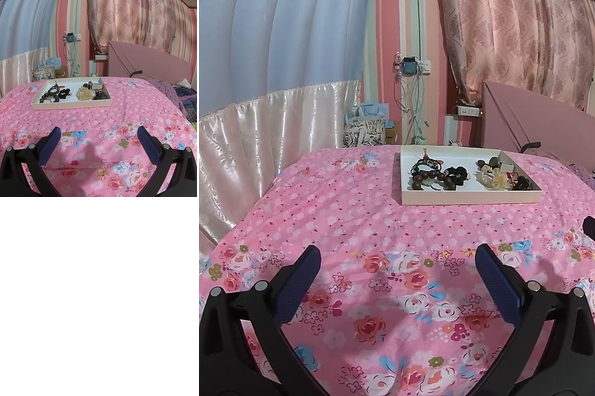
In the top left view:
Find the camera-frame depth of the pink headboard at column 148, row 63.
It's about 1.144 m away.
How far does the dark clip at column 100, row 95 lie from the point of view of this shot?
0.369 m or so.
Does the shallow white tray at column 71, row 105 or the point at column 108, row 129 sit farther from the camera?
The shallow white tray at column 71, row 105 lies farther out.
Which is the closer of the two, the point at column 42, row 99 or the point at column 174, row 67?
That would be the point at column 42, row 99.
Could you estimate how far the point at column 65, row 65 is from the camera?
1.156 m or so.
